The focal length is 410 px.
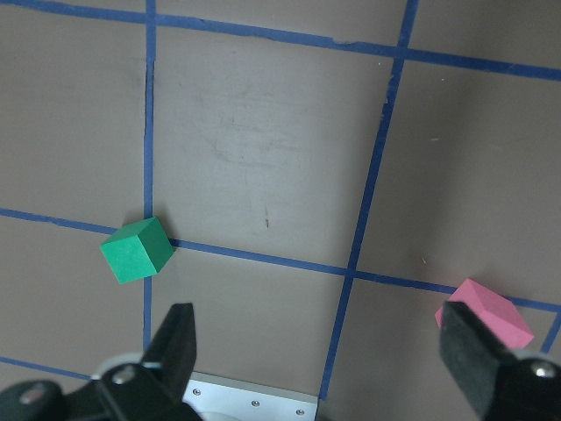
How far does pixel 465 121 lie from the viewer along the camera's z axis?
392 millimetres

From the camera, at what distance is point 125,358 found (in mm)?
547

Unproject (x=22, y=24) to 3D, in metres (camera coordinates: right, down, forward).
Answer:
(-0.264, -0.184, 0.406)

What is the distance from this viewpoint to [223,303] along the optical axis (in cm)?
50.2

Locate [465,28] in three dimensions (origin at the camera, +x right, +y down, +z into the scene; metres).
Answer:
(0.159, -0.161, 0.363)

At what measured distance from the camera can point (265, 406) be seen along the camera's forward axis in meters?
0.540

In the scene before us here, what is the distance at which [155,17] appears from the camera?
0.390m

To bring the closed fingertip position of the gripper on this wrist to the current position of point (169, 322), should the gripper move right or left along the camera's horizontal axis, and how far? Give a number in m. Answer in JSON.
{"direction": "left", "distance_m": 0.048}

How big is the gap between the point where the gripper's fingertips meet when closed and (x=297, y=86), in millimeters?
286

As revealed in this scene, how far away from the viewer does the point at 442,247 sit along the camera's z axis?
0.442m

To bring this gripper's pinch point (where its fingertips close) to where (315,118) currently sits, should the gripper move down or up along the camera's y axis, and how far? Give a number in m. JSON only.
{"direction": "up", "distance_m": 0.129}

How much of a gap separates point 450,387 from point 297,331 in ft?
0.669

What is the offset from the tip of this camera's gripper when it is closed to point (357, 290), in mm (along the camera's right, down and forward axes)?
(69, 55, 315)

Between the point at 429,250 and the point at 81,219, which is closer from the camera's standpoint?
the point at 429,250

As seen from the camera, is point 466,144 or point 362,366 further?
point 362,366

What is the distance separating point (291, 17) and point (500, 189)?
26.5 cm

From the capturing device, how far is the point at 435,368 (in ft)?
1.645

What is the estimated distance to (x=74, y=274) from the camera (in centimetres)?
51.2

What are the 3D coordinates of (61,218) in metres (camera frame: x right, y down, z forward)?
(-0.267, 0.011, 0.484)

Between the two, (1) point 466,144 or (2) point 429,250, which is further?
(2) point 429,250

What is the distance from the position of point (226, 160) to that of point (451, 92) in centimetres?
23.2

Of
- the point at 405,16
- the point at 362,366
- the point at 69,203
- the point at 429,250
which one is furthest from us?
the point at 362,366

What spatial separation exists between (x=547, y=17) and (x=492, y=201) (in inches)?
6.73

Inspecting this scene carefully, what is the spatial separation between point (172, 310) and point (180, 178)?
1.074ft

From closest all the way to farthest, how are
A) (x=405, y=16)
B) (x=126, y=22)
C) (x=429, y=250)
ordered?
1. (x=405, y=16)
2. (x=126, y=22)
3. (x=429, y=250)

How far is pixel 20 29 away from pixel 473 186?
482 millimetres

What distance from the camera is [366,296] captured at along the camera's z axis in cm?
47.5
